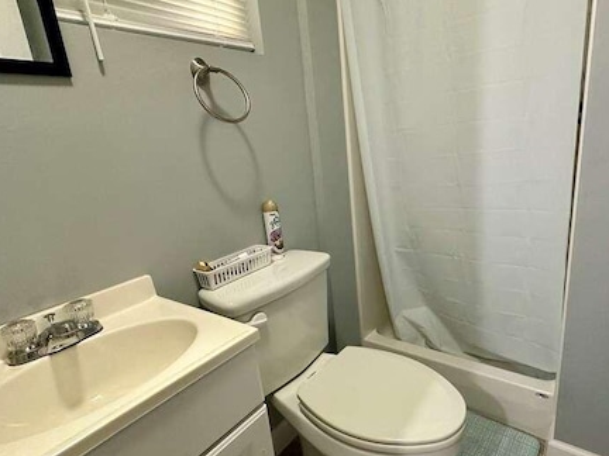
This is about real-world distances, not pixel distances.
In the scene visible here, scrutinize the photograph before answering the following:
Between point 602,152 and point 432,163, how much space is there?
1.72 ft

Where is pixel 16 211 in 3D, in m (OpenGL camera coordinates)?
(-0.57, 0.03, -0.81)

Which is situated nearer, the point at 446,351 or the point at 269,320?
the point at 269,320

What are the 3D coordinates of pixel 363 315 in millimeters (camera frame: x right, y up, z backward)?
(279, -403, -1617)

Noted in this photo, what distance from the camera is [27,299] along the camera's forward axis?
83 centimetres

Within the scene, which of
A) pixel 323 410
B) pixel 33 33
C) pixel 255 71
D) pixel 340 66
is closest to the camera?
pixel 33 33

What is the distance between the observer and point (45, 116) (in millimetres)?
832

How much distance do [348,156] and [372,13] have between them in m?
0.52

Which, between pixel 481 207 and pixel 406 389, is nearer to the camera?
pixel 406 389

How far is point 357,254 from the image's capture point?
61.3 inches

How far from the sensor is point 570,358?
1052 mm

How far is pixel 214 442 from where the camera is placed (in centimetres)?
70

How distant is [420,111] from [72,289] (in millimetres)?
1166

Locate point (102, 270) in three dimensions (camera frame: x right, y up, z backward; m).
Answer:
(-0.47, -0.10, -0.92)

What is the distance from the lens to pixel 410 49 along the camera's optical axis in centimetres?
124

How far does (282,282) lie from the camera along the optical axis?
104 centimetres

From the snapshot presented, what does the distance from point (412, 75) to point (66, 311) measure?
1230mm

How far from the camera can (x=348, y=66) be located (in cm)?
141

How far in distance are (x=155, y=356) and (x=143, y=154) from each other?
0.50m

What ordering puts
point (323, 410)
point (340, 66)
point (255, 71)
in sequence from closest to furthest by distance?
point (323, 410) < point (255, 71) < point (340, 66)

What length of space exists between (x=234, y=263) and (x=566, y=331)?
1056mm

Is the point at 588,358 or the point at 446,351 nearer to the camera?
the point at 588,358

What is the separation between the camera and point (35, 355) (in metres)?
0.79
